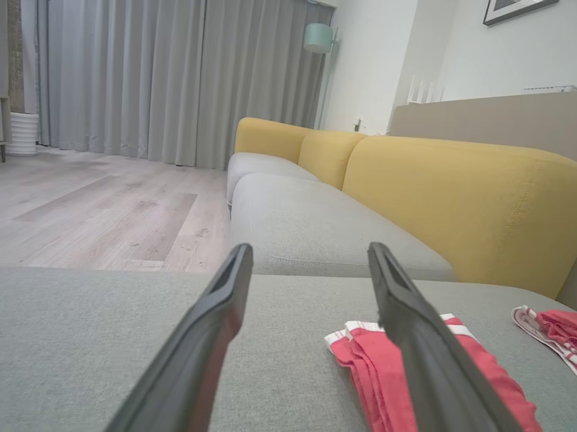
The surface at column 161, row 165 — depth, in meters? Answer: 3.32 m, roughly.
The surface at column 534, row 357 — depth, in meters? Answer: 0.33 m, roughly.
The surface at column 236, row 288 — depth, in meters? Answer: 0.08 m, roughly.
The surface at column 570, row 203 — depth, in meters? Answer: 0.67 m, roughly.
The surface at column 183, row 152 — depth, in meters? Answer: 3.50 m, roughly.
The surface at column 180, row 180 — depth, in meters? Answer: 2.71 m, roughly.
Determine the distance from the surface at column 534, row 357 to the surface at column 161, row 165. In meters, please. Answer: Close to 3.51 m.
